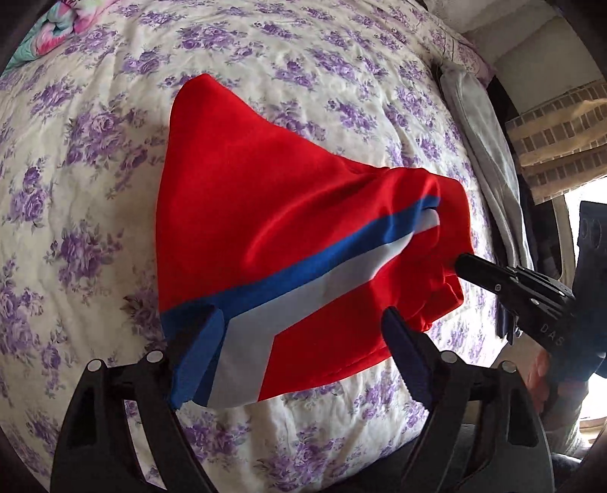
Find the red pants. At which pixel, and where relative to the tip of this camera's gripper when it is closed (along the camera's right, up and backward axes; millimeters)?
(285, 227), offset (-8, 46, 11)

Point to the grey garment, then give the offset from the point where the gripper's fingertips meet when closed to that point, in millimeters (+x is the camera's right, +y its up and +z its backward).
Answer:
(482,151), offset (382, 242, -221)

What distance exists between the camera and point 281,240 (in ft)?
0.384

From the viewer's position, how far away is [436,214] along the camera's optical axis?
0.159 metres

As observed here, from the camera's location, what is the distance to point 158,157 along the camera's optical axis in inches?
5.34

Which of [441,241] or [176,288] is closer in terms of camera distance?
[176,288]

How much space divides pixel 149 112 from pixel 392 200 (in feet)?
0.651

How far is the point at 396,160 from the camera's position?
0.245 m

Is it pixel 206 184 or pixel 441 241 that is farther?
pixel 441 241

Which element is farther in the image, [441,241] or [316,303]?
[441,241]

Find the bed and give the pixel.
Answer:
(95, 151)

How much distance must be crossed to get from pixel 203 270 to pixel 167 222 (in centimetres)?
3.2

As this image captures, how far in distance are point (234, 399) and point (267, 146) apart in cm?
14.6

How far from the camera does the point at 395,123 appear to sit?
26.3 centimetres

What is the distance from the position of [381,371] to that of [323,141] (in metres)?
0.218

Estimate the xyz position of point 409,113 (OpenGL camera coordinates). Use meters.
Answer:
(0.168, 0.211, -0.291)

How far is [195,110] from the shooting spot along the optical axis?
10.8 centimetres

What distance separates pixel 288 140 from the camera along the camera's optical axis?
0.130 meters

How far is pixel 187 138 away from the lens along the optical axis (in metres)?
0.107

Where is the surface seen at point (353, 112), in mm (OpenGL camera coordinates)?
(56, 151, -221)
